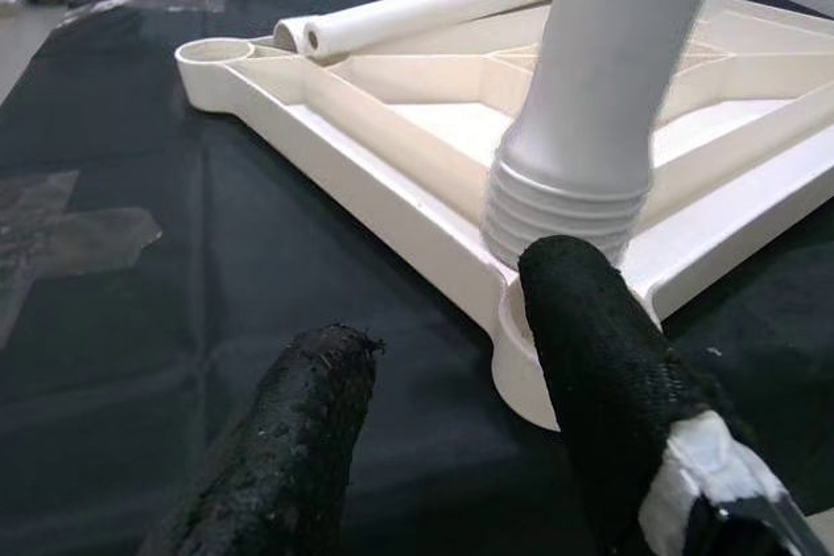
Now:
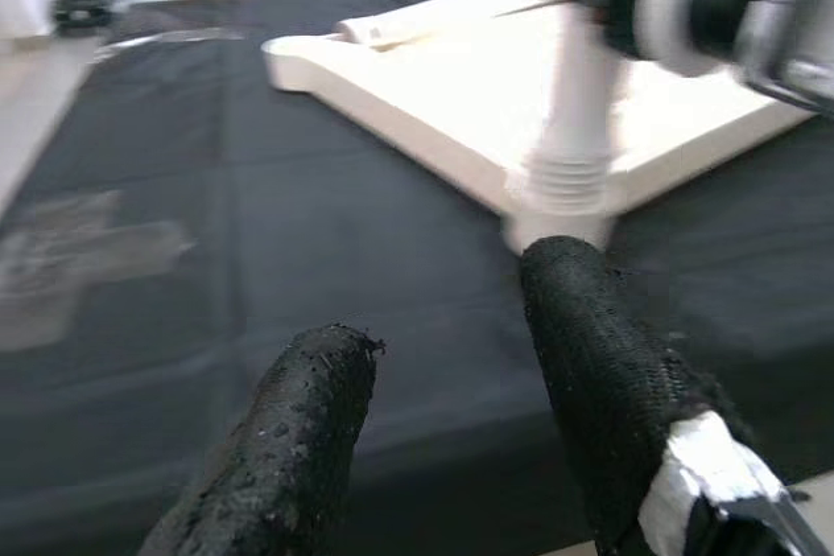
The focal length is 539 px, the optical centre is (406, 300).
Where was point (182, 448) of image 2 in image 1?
[147, 481]
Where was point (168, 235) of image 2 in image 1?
[135, 224]
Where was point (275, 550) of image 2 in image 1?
on the gripper
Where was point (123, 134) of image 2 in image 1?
[86, 107]
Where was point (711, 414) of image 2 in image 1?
on the gripper
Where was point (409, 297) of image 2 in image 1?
[409, 302]
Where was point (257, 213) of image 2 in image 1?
[237, 201]
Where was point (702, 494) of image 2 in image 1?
on the gripper
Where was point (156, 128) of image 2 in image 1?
[123, 102]
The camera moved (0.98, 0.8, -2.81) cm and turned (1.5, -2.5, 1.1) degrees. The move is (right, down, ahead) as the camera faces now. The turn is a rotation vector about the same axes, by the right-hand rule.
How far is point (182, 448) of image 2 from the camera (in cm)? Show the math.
Match in image 1: (147, 481)
Lens distortion: small
Corrected for the turn = (147, 481) rotated by (-1.5, 2.5, -1.1) degrees = (177, 498)
Shift in y = 498 − 448 = 50 px
Pixels from centre = 498 − 300 = 198 px
Depth = (focal length × move down − pixels from centre × move ahead) / shift = (539 × 0.8 − 198 × (-2.81)) / 50 = (431.2 − (-556.38)) / 50 = 987.58 / 50 = 19.8 cm
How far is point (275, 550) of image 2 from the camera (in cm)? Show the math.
Match in image 1: it moves with the camera, so can't triangulate
Estimated depth ≈ 5.8 cm
